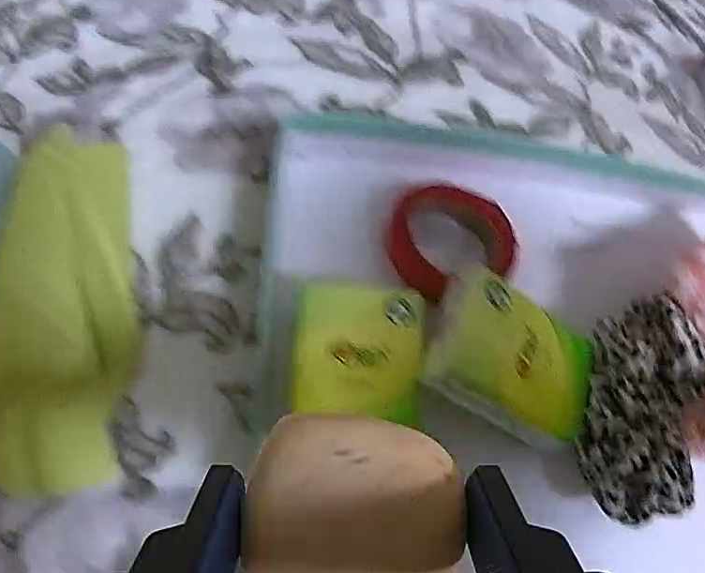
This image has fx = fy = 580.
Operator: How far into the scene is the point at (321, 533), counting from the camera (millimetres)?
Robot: around 104 mm
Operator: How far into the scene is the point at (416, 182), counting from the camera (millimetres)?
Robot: around 269 mm
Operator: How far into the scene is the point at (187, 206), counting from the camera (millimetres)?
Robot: around 252 mm
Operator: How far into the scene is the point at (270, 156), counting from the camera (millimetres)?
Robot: around 268 mm
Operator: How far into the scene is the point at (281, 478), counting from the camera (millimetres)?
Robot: around 106 mm
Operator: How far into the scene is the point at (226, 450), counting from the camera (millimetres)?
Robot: around 212 mm
